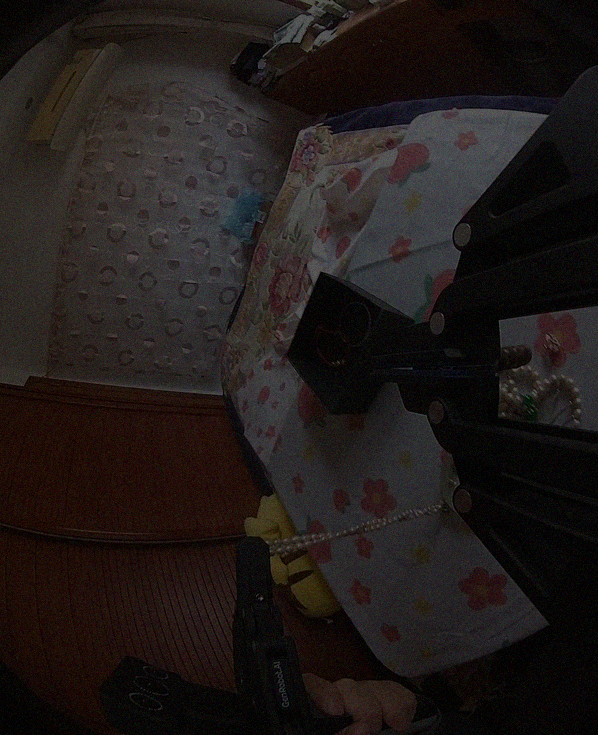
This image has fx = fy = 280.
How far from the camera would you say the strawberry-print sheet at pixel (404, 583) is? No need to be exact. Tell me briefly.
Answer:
0.25 m or so.
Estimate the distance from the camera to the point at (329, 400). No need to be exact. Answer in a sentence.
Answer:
I'd say 0.32 m.
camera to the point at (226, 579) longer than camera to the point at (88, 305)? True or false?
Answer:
False.
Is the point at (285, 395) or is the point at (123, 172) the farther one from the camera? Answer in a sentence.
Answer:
The farther one is the point at (123, 172).
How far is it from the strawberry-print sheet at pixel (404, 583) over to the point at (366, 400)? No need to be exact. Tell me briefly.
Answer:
Around 0.23 m.
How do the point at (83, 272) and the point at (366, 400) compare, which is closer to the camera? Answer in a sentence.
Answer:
It's the point at (366, 400).
